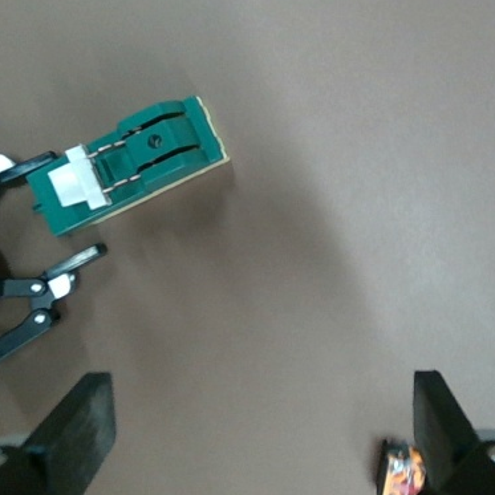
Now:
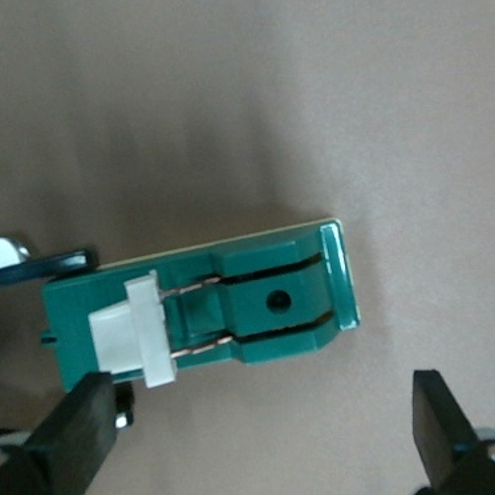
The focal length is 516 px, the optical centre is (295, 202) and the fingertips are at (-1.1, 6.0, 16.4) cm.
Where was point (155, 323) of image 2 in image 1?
[87, 170]
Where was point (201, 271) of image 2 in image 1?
[114, 141]
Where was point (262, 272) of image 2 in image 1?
[141, 126]
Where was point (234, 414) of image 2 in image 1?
[169, 243]
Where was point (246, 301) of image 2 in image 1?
[137, 146]
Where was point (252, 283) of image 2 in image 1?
[138, 134]
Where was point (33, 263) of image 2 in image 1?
[20, 165]
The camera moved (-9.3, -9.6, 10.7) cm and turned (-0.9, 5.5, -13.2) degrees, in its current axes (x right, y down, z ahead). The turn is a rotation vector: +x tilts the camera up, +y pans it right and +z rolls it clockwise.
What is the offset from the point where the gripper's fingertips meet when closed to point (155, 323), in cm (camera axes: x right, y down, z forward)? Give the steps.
Match in image 1: (87, 170)
Lens distortion: small
With the camera's turn undone = (87, 170) rotated by (0.9, -5.5, 13.2) degrees = (42, 106)
Parallax in y = 106 - 323 = -217 px
Pixels from centre = 106 - 202 = -96 px
Depth = (focal length * move down - pixels from centre * move ahead) / parallax = (516 * (-9.6) - (-96) * 10.7) / (-217) = (-4953.6 - (-1027.2)) / (-217) = -3926.4 / (-217) = 18.1 cm
Right of the camera = (x - centre x) * depth / focal length = (155 - 295) * 18.1 / 516 = -4.9 cm
Down from the camera = (y - centre y) * depth / focal length = (323 - 202) * 18.1 / 516 = 4.2 cm
From the fingertips = (right, down, depth) - fingertips = (-4.9, 4.2, 18.1) - (-1.1, 6.0, 16.4) = (-3.8, -1.8, 1.7) cm
Would closing now pinch that exact spot? no
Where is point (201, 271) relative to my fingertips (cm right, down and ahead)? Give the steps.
Match in image 1: (114, 141)
Lens distortion: small
With the camera's turn undone = (114, 141) rotated by (0.9, -5.5, 13.2) degrees = (77, 83)
Parallax in y = 83 - 271 = -188 px
Pixels from centre = 83 - 202 = -119 px
Depth = (focal length * move down - pixels from centre * move ahead) / parallax = (516 * (-9.6) - (-119) * 10.7) / (-188) = (-4953.6 - (-1273.3)) / (-188) = -3680.3 / (-188) = 19.6 cm
Right of the camera = (x - centre x) * depth / focal length = (201 - 295) * 19.6 / 516 = -3.6 cm
Down from the camera = (y - centre y) * depth / focal length = (271 - 202) * 19.6 / 516 = 2.6 cm
From the fingertips = (right, down, depth) - fingertips = (-3.6, 2.6, 19.6) - (-1.1, 6.0, 16.4) = (-2.5, -3.4, 3.2) cm
Would closing now pinch that exact spot? no
